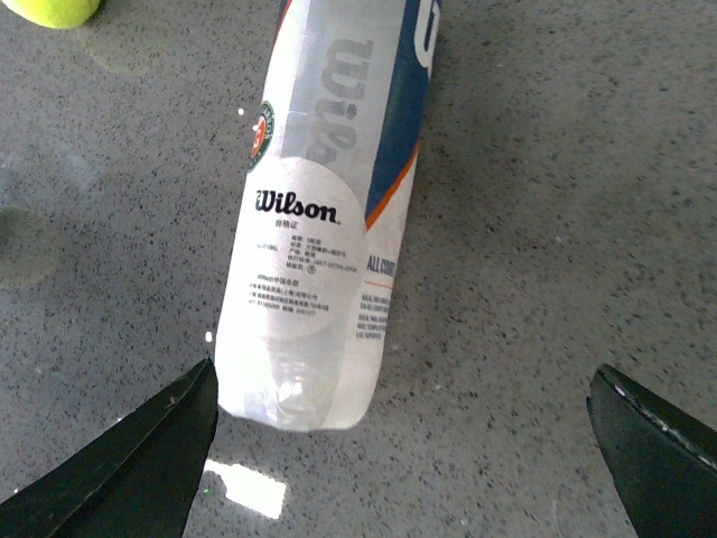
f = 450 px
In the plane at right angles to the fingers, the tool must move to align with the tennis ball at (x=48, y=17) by 21.9 cm to the left and 7.0 cm up.
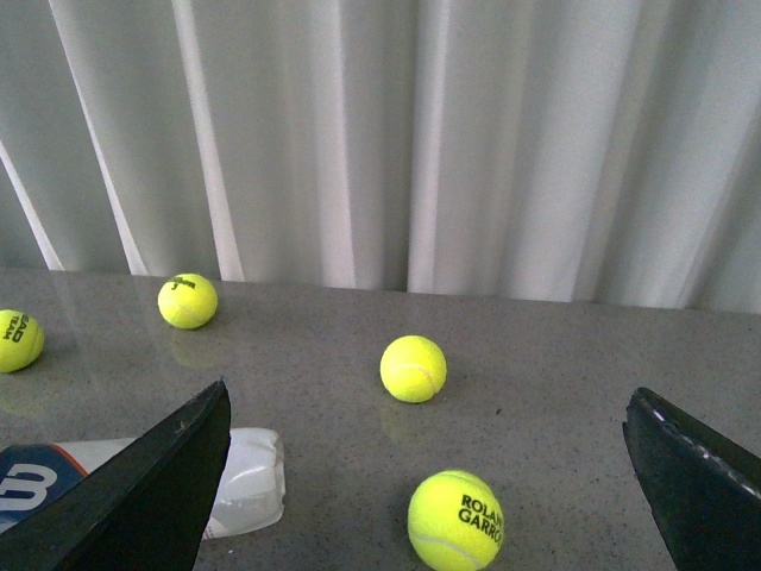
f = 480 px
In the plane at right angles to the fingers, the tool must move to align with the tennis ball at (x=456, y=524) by 4.0 cm to the right and 21.2 cm down.
